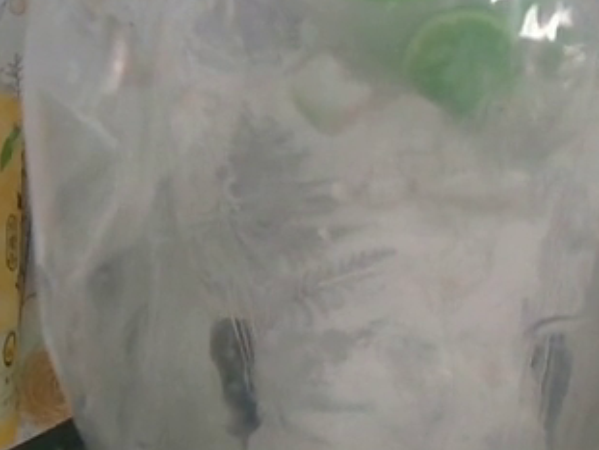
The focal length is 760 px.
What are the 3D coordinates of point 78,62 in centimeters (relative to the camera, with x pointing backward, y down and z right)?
(-35.4, -7.3, -9.9)

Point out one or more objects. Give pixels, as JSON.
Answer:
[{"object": "clear bottle", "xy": [395, 266]}]

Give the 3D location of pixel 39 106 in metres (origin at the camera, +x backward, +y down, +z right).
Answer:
(-0.360, -0.054, -0.118)

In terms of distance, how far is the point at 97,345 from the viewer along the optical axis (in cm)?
36.4

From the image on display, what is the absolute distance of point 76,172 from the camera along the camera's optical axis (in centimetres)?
35.8

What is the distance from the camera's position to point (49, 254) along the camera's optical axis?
1.202ft

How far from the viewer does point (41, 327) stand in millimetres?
373

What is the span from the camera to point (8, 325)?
0.343 meters

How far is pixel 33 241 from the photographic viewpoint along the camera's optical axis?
1.210 ft

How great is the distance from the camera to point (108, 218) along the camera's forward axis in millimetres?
358

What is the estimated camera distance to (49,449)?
8.7cm
